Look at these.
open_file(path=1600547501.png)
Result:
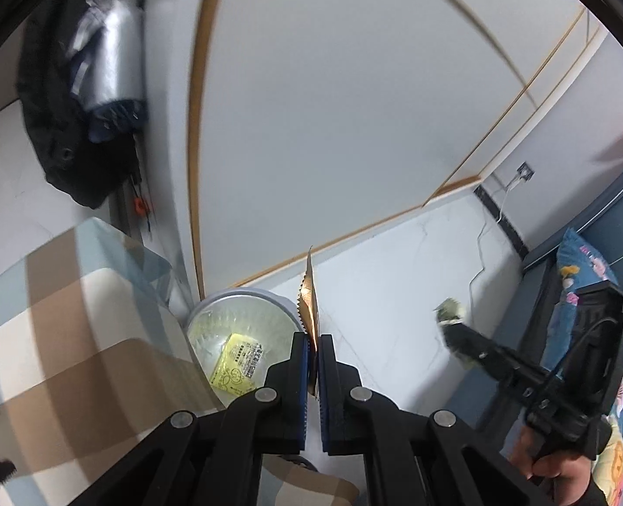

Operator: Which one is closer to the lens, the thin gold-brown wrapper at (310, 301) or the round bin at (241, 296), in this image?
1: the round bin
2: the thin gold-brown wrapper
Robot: 2
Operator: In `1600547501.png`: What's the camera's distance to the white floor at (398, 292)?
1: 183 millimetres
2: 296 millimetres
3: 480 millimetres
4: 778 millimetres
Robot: 4
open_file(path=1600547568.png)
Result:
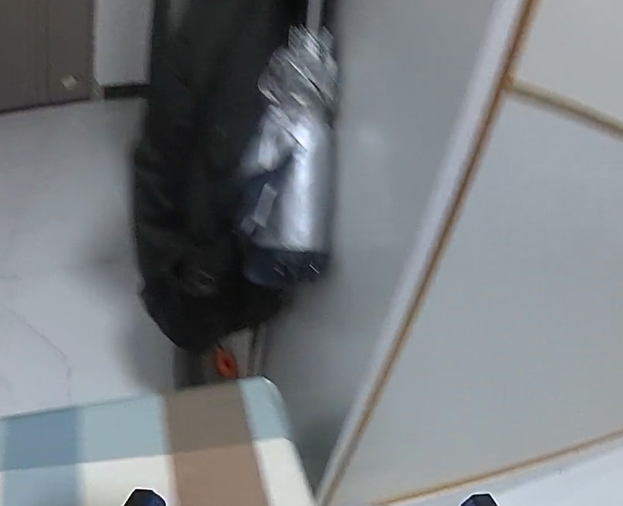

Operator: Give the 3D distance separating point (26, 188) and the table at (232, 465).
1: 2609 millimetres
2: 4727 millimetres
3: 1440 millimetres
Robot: 3
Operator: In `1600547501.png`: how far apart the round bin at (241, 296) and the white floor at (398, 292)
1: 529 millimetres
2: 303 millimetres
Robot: 1
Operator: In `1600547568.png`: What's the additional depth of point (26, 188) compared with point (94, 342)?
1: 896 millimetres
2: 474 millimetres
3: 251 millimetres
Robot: 2
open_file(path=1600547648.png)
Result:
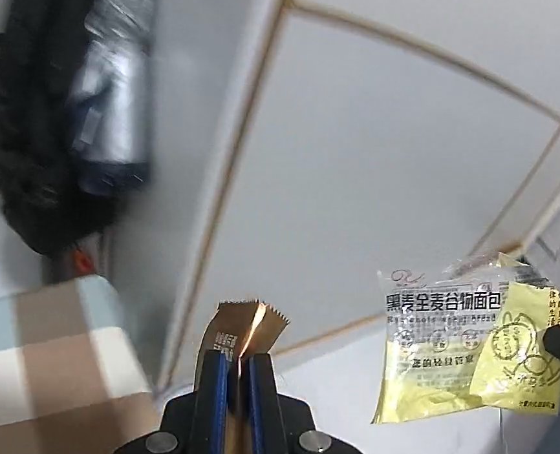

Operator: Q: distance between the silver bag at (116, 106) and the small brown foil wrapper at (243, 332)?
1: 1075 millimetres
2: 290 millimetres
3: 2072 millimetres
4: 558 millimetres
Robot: 2
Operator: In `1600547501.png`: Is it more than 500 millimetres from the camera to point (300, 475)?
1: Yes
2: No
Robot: 2
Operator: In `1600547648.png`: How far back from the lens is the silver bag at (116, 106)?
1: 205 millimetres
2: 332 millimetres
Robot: 2
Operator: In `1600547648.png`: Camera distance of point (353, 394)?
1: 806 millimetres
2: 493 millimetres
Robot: 1
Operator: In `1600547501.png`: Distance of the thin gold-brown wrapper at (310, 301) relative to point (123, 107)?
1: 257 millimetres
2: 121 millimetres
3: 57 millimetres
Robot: 1
